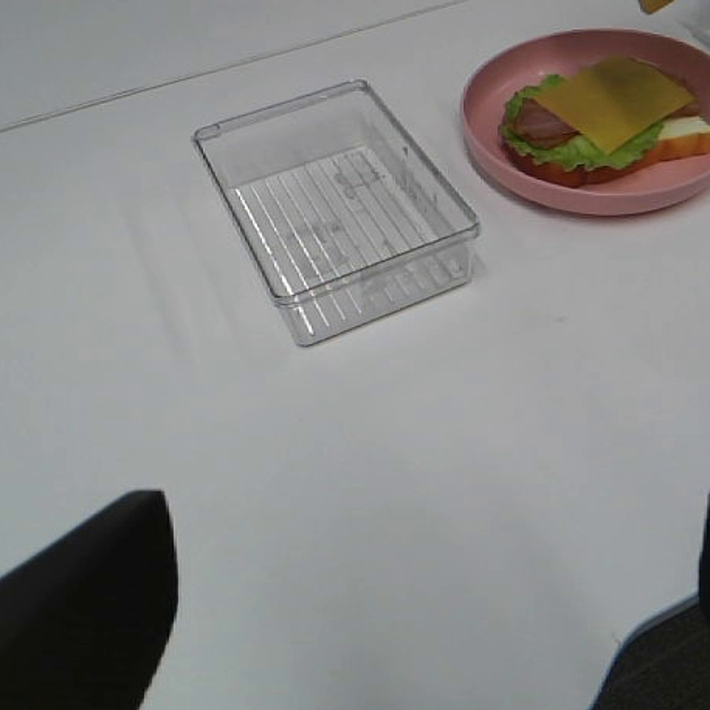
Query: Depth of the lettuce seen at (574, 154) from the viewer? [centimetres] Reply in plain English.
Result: The z-distance from the camera to the lettuce seen at (574, 154) is 53.3 centimetres.
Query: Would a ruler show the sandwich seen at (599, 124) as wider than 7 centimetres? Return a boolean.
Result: True
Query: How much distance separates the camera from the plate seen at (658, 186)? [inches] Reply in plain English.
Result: The plate seen at (658, 186) has a depth from the camera of 21.2 inches.
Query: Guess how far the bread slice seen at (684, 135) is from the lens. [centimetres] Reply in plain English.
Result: The distance between the lens and the bread slice seen at (684, 135) is 54.6 centimetres.
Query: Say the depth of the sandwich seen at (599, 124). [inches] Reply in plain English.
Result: Measured from the camera, the sandwich seen at (599, 124) is 21.2 inches away.
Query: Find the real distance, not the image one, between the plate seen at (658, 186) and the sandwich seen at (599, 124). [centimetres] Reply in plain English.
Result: As the crow flies, the plate seen at (658, 186) to the sandwich seen at (599, 124) is 6.0 centimetres.
